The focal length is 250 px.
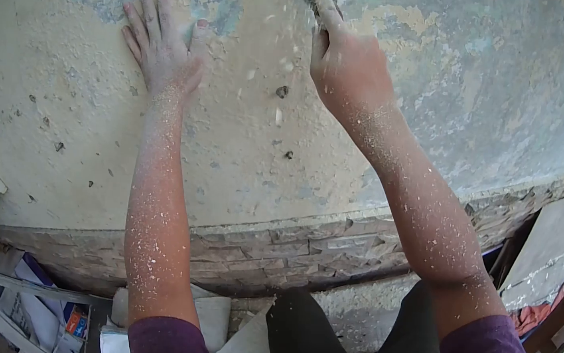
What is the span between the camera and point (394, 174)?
0.194 m

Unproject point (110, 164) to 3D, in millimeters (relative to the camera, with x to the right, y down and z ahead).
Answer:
(-366, -26, 428)

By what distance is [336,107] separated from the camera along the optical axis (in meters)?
0.201

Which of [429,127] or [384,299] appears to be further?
[384,299]

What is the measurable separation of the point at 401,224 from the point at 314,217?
40.4 cm

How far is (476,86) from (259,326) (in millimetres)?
937

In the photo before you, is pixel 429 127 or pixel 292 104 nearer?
pixel 292 104

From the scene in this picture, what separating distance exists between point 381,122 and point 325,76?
0.061 meters

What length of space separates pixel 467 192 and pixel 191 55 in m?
0.759

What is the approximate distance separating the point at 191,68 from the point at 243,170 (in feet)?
0.784

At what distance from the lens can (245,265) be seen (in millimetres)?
797

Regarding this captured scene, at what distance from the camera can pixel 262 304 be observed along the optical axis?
0.895 metres

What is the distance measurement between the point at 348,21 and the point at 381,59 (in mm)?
116

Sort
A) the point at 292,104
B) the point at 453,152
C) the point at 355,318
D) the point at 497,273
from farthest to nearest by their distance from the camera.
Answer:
the point at 497,273 > the point at 355,318 > the point at 453,152 > the point at 292,104

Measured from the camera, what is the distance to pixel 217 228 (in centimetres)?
62.5

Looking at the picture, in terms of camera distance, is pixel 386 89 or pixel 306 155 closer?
pixel 386 89

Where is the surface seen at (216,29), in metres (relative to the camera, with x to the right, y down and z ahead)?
(-0.085, -0.184, 0.260)

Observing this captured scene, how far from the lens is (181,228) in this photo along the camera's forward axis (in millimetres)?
260

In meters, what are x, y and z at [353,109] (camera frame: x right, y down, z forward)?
(0.059, -0.056, 0.193)

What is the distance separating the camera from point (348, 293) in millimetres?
881

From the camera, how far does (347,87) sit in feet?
0.614

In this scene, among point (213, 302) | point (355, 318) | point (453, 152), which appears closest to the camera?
point (453, 152)

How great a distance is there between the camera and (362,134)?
0.197 metres
